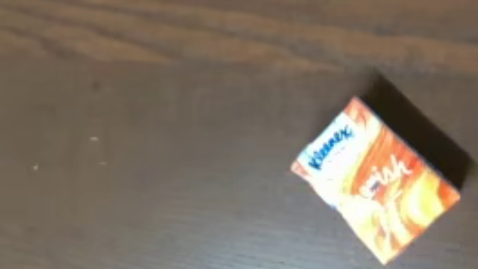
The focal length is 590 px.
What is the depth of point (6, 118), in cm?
41.9
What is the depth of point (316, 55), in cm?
33.3
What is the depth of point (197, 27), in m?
0.359
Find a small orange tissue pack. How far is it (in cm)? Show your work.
Position in the image: (363, 168)
Endpoints: (325, 132), (423, 230)
Apparent size = √((423 − 325)² + (230 − 132)²) = 139 px
True size ≈ 6.9 cm
Distance = focal length × true size ÷ apparent size = 590 × 6.9 ÷ 139 = 29.3 cm
